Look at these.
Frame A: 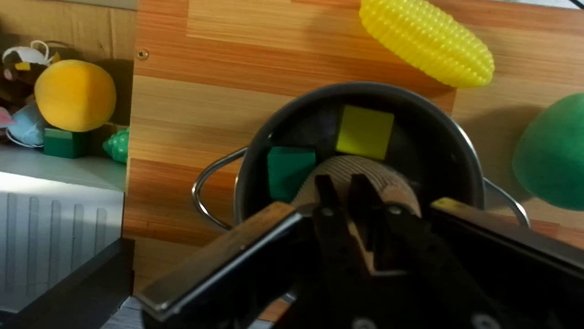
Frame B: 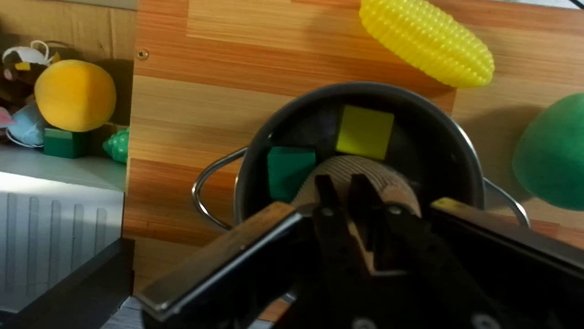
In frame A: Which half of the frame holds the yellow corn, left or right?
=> right
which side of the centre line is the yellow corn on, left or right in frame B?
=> right
